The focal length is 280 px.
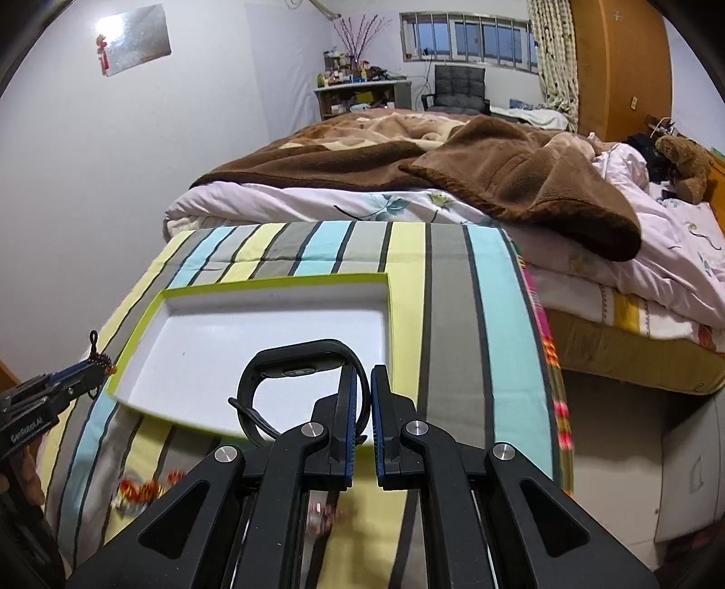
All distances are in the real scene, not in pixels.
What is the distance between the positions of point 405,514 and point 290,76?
7.936 ft

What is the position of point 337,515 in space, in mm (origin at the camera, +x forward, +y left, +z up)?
(143, 15, -137)

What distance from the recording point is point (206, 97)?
106.3 centimetres

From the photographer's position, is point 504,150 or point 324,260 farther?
point 504,150

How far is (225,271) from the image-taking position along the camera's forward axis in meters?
0.342

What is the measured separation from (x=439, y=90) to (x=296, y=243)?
236.0 centimetres

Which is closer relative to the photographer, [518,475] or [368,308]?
[518,475]

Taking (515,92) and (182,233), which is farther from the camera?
(515,92)

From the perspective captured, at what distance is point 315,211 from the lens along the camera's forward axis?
0.530 metres

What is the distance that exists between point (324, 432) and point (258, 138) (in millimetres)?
1997

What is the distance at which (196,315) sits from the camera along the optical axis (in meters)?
0.287

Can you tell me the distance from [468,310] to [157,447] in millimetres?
320

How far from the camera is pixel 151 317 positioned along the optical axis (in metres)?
0.265

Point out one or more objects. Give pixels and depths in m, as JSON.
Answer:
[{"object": "black wristband", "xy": [299, 367], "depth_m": 0.126}, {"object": "striped cloth", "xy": [453, 317], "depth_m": 0.247}]

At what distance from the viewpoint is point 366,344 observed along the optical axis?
0.238 metres

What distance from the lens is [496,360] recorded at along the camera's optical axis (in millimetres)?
207

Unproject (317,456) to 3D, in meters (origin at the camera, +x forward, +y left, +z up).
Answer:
(0.067, 0.012, -0.041)

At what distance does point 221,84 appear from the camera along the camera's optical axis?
110.5 cm
